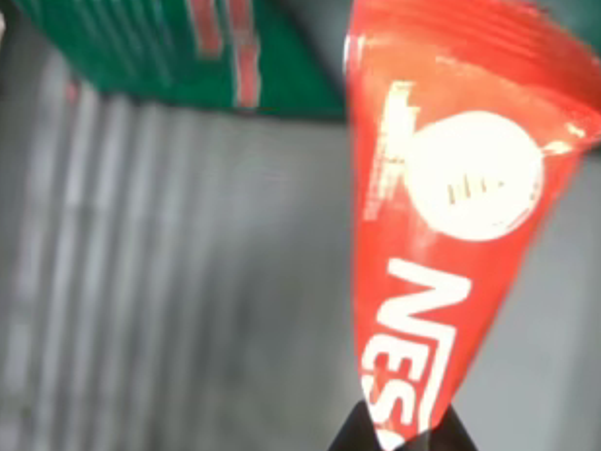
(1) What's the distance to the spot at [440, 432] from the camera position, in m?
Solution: Depth: 0.078 m.
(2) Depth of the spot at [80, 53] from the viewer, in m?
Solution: I'd say 0.198 m.
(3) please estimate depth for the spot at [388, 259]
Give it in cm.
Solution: It's roughly 7.7 cm from the lens.
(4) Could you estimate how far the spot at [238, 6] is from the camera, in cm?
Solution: Maybe 16.9 cm.
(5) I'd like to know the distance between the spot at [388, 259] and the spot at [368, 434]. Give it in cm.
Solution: Around 2.2 cm, point to point.
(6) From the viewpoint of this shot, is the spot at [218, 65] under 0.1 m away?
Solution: No
